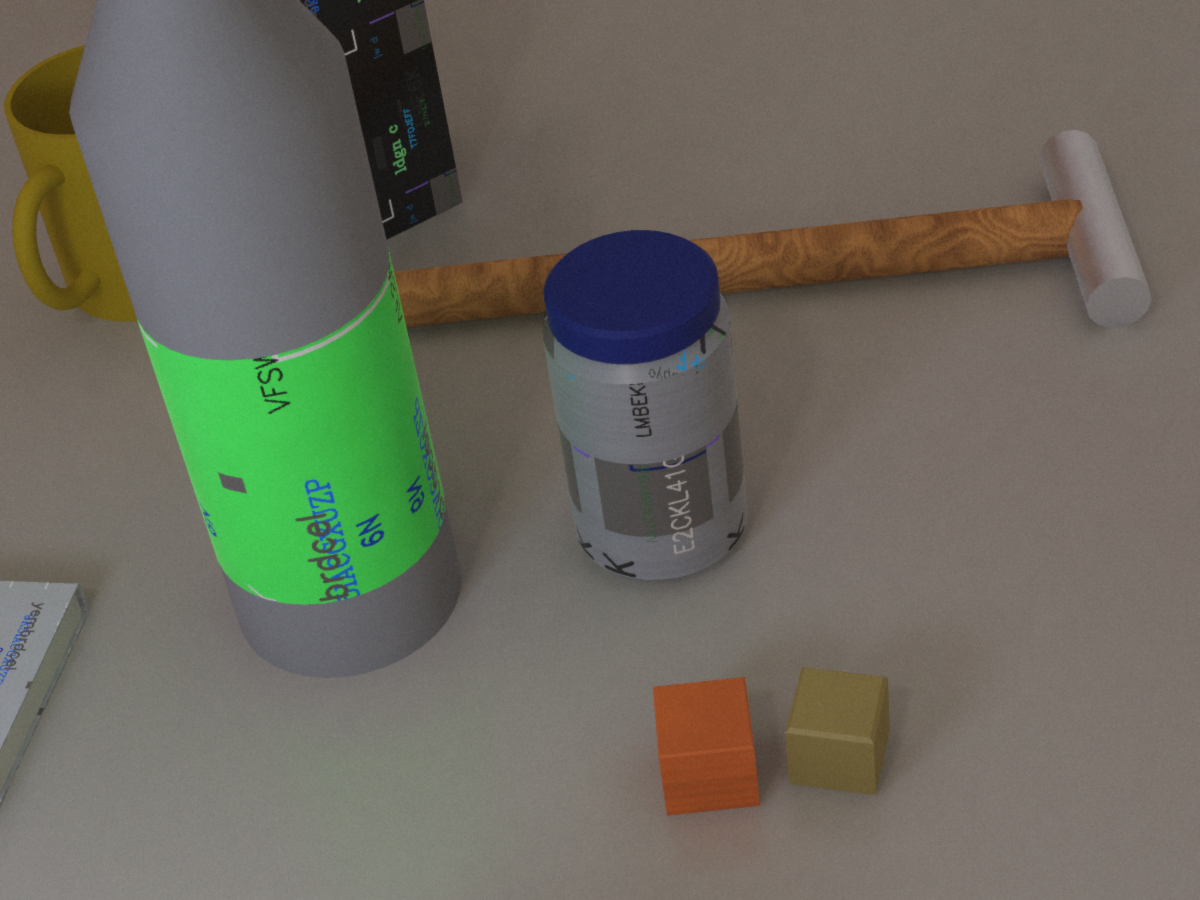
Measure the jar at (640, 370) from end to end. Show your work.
True span ~ 13.3 cm
Edge pixels: (626, 231), (661, 579)
Span in pixels = sqrt((661 - 626)**2 + (579 - 231)**2) = 350 px
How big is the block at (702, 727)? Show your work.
True span ~ 4.3 cm
Edge pixels: (698, 682), (712, 810)
Span in pixels = sqrt((712 - 698)**2 + (810 - 682)**2) = 129 px
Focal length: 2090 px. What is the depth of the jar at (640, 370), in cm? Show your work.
Depth = focal length * true span / span in pixels = 2090 * 13.3 / 350 = 79.4 cm
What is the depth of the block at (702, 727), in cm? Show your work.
Depth = focal length * true span / span in pixels = 2090 * 4.3 / 129 = 69.7 cm
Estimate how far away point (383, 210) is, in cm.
97.5
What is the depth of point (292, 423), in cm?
69.7
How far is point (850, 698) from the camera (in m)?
0.71
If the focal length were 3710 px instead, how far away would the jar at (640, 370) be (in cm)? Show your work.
Depth = focal length * true span / span in pixels = 3710 * 13.3 / 350 = 141.0 cm
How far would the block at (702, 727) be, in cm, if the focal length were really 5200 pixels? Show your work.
Depth = focal length * true span / span in pixels = 5200 * 4.3 / 129 = 173.3 cm
